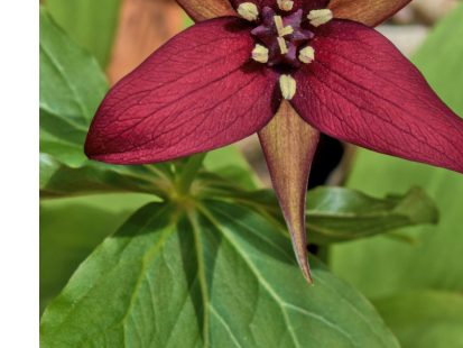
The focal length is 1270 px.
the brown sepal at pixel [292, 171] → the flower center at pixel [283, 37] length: 2.0 cm.
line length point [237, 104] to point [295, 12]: 1.7 cm.
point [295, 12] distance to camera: 19.4 cm.
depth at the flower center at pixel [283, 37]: 19.0 cm.
